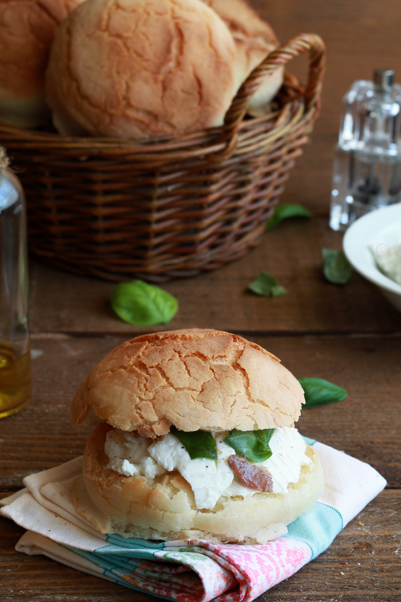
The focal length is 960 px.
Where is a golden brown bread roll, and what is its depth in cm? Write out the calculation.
Pixel: (160, 450)
Endpoints: (70, 414), (321, 469)
Span in the image = √((321 − 70)² + (469 − 414)²) = 257 px
Actual span ≈ 10.5 cm
Depth = focal length × actual span ÷ span in the image = 960 × 10.5 ÷ 257 = 39.2 cm
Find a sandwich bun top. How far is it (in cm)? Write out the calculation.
Pixel: (188, 384)
Endpoints: (79, 388), (299, 384)
Span in the image = √((299 − 79)² + (388 − 384)²) = 220 px
Actual span ≈ 9.1 cm
Depth = focal length × actual span ÷ span in the image = 960 × 9.1 ÷ 220 = 39.7 cm
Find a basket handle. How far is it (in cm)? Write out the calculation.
Pixel: (275, 63)
Endpoints: (225, 114), (324, 46)
Span in the image = √((324 − 225)² + (114 − 46)²) = 120 px
Actual span ≈ 7.1 cm
Depth = focal length × actual span ÷ span in the image = 960 × 7.1 ÷ 120 = 56.8 cm
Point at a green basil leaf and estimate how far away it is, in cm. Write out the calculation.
Pixel: (143, 303)
Endpoints: (111, 297), (176, 311)
Span in the image = √((176 − 111)² + (311 − 297)²) = 66 px
Actual span ≈ 4.2 cm
Depth = focal length × actual span ÷ span in the image = 960 × 4.2 ÷ 66 = 61.1 cm
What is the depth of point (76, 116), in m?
0.575
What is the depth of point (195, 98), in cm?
57.0
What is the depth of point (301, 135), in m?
0.672
